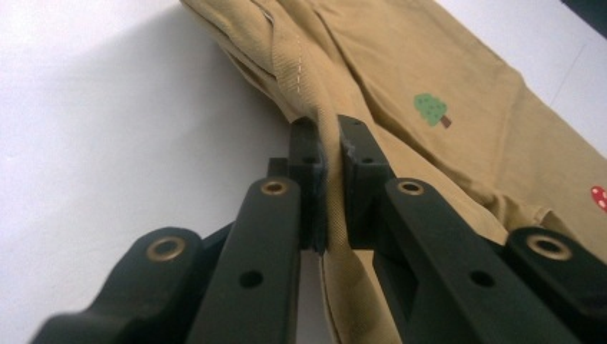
(1) Verify: point (68, 103) has smaller depth from the camera than point (348, 270).
Solution: No.
(2) Checking: how far is point (162, 134) from point (254, 49)? Use inches. Roughly is fine.
Solution: 3 inches.
(3) Which of these two is further from the camera: point (394, 19), point (188, 20)?
Solution: Point (394, 19).
(4) What is the distance between point (188, 20) and point (272, 284), measured point to point? Use inches. Roughly is fine.
Solution: 7 inches.
(5) At what distance from the camera does point (254, 49) appear? Use inches. Roughly is fine.
Solution: 5 inches.
